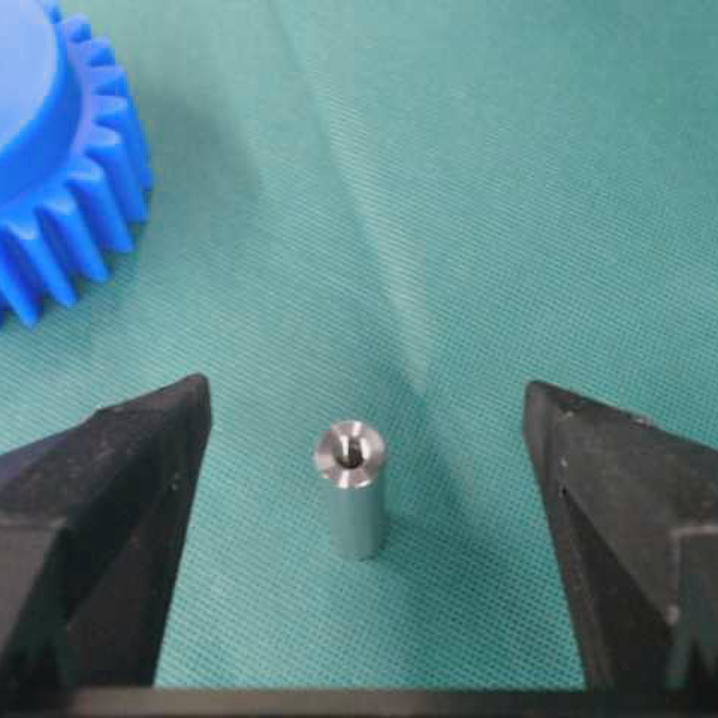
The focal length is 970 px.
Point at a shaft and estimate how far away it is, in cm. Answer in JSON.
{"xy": [350, 491], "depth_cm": 16.3}
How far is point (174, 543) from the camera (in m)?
0.138
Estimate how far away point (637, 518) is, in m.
0.110
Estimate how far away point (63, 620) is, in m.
0.098
